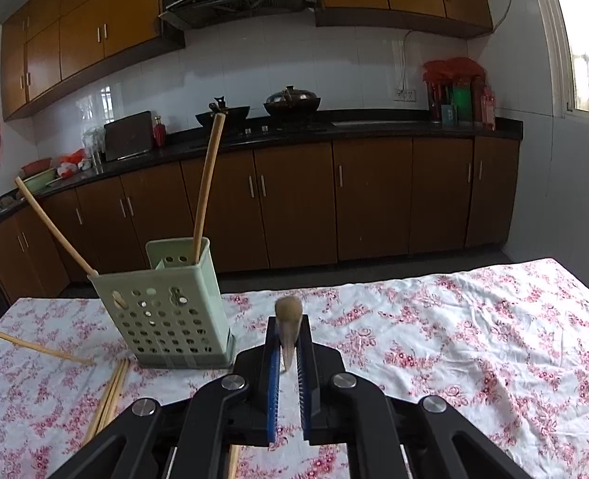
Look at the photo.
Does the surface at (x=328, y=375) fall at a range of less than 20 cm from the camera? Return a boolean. True
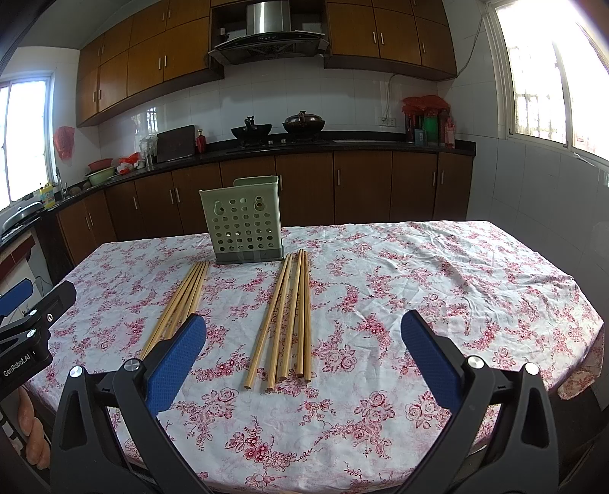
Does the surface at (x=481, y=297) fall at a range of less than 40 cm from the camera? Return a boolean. True
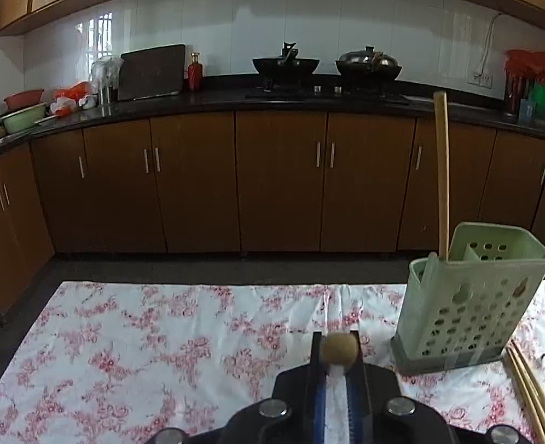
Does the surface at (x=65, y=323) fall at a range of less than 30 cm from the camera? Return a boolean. False
